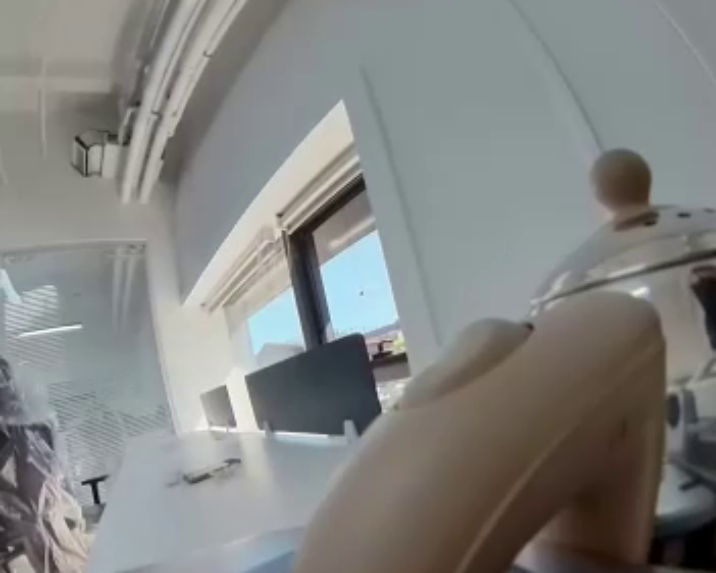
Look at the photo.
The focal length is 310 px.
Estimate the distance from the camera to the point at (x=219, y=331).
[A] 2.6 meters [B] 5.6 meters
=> A
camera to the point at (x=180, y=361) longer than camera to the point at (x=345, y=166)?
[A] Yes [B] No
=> A
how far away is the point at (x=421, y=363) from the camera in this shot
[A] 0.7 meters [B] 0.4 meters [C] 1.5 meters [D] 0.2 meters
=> A
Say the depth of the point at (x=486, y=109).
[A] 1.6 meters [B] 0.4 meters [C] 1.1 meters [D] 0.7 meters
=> D
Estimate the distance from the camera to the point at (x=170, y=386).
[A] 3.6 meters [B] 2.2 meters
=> B
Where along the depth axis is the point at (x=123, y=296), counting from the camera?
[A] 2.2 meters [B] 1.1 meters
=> A
